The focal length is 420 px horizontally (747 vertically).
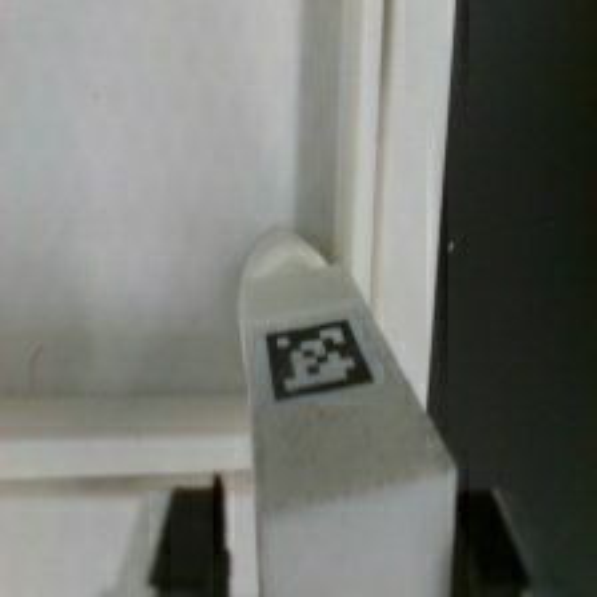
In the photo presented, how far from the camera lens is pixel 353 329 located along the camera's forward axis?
0.315 ft

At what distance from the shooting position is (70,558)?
0.408 ft

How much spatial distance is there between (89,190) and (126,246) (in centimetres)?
1.6

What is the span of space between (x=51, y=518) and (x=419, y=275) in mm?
119

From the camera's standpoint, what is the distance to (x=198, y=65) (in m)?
0.15

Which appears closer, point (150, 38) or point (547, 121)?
point (150, 38)

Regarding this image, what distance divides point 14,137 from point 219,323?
0.243 ft

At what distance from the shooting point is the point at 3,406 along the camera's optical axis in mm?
136

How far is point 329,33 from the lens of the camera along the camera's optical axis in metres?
0.15

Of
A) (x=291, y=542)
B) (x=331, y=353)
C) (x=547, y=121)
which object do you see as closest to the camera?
(x=291, y=542)

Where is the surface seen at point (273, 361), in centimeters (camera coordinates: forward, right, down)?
(8.9, -0.6, 0.8)

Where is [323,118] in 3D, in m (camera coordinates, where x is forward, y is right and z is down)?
(0.156, 0.008, -0.037)

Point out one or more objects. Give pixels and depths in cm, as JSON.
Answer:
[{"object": "leg", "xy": [334, 441], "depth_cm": 7.2}]

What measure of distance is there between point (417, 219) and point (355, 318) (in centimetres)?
4.7

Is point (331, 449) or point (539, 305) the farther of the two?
point (539, 305)

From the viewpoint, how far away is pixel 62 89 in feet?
0.45

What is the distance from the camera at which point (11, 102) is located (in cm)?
13.6

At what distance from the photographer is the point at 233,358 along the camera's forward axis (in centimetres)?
15.5
